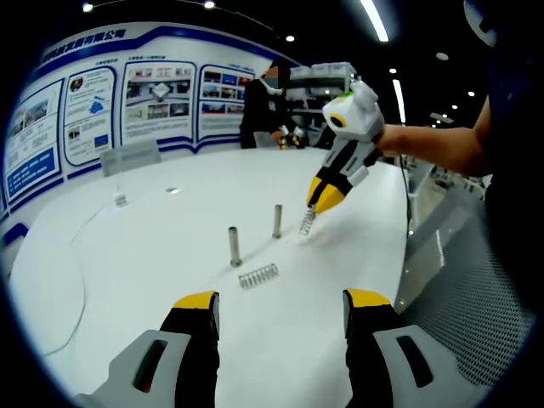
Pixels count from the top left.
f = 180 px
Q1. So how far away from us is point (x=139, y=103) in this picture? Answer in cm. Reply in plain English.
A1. In this image, the depth of point (x=139, y=103) is roughly 129.9 cm.

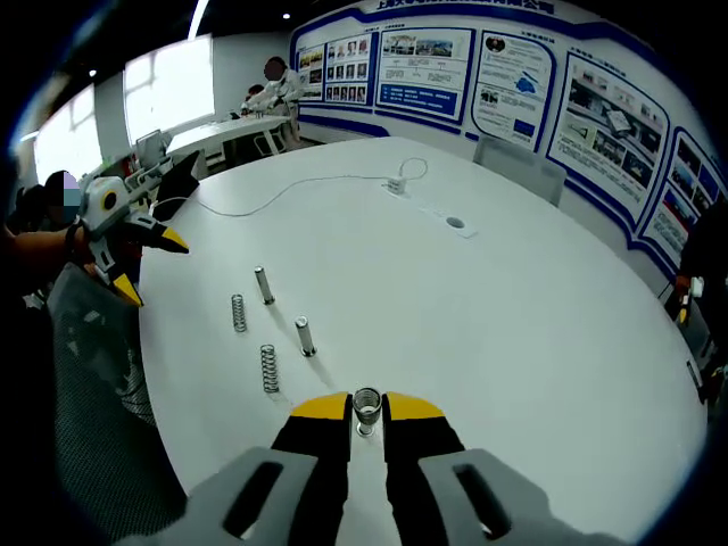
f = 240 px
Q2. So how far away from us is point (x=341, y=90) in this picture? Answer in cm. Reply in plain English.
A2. In this image, the depth of point (x=341, y=90) is roughly 253.5 cm.

